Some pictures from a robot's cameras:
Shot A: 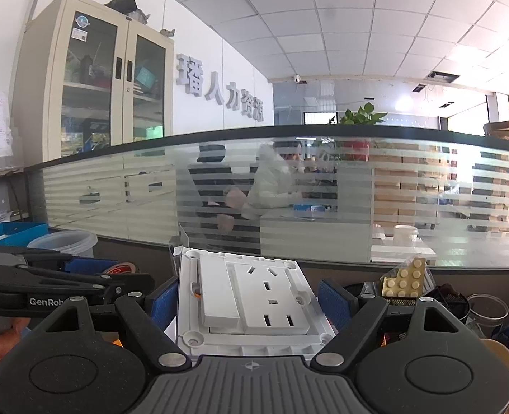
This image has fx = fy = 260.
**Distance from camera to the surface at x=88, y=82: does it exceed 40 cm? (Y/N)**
Y

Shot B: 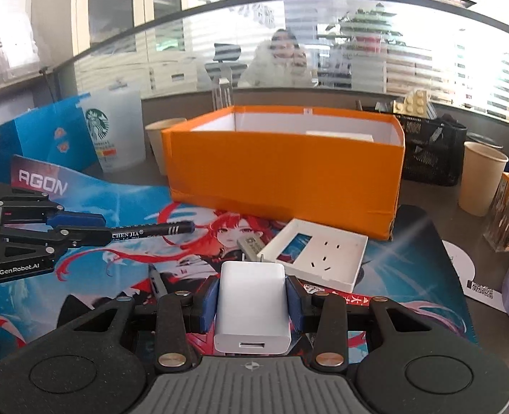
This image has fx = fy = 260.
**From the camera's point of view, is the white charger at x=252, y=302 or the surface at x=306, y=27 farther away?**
The farther one is the surface at x=306, y=27.

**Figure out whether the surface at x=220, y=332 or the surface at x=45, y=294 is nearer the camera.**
The surface at x=220, y=332.

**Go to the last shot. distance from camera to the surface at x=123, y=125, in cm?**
49.7 cm from the camera.

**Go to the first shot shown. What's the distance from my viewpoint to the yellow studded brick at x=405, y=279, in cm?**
Approximately 36.1 cm.

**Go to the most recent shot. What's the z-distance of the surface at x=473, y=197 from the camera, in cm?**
Maybe 28.5 cm.

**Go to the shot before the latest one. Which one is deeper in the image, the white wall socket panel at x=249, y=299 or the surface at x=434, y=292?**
I'd go with the surface at x=434, y=292.

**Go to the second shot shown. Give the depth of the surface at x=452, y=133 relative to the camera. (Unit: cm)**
Roughly 33.7 cm.

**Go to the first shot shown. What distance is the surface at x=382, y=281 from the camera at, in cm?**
It's 37.3 cm away.

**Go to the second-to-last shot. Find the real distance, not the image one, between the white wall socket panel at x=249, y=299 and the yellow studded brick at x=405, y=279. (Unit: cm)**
Close to 34.8 cm.

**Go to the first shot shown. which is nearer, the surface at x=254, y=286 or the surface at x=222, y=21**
The surface at x=254, y=286 sits closer.

